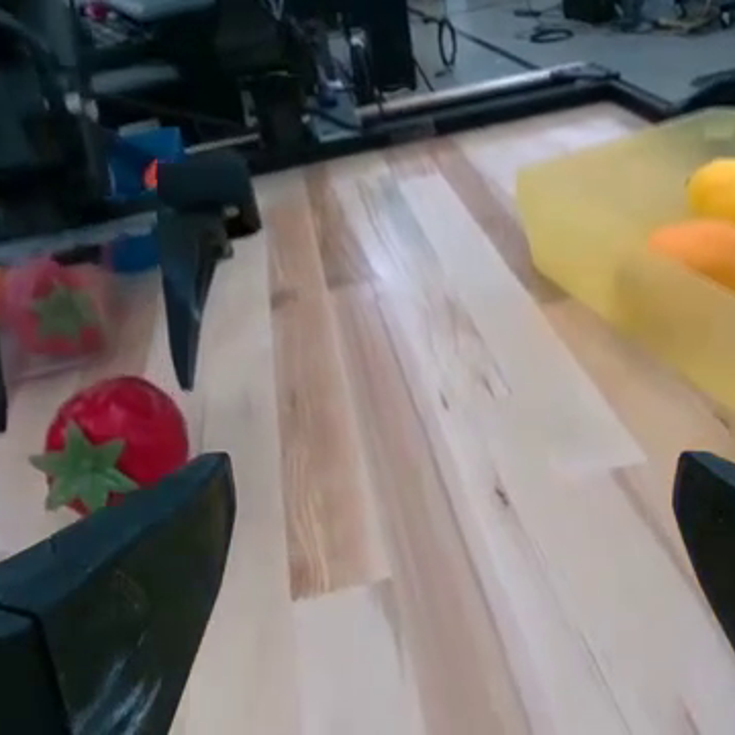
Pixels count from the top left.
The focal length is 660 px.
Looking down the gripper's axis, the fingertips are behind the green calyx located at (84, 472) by 6.5in.
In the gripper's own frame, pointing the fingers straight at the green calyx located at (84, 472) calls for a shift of 5.9in left and 3.5in down.
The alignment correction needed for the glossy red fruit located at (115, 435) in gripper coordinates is 5.4in left and 3.0in down.
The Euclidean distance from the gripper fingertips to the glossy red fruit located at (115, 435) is 9.2in.
